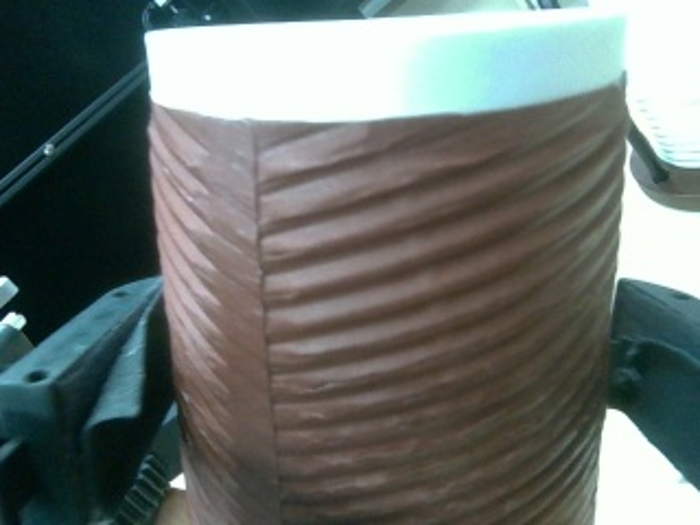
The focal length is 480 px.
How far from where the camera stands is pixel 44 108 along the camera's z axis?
3.764 ft

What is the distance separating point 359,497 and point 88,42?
4.795ft

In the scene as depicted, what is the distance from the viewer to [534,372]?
2.44 inches

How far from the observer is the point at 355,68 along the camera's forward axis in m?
0.045

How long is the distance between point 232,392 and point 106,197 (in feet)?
4.383

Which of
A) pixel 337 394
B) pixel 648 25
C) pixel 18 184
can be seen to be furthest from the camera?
pixel 18 184

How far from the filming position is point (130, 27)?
50.25 inches

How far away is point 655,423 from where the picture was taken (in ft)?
0.252

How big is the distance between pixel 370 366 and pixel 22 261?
1.315 metres

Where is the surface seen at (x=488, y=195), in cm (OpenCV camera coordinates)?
(1.5, -0.7, 5.2)

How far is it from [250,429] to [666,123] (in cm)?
23.9

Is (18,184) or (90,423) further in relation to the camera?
(18,184)

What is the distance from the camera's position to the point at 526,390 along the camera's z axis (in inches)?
2.44

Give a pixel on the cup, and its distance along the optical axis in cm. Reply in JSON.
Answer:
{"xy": [386, 296], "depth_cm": 5.3}

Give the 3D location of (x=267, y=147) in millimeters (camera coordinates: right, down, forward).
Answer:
(-8, -12, 49)

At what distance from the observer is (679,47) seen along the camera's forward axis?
19.3 centimetres

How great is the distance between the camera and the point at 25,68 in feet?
3.683

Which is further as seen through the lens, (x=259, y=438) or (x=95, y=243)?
(x=95, y=243)
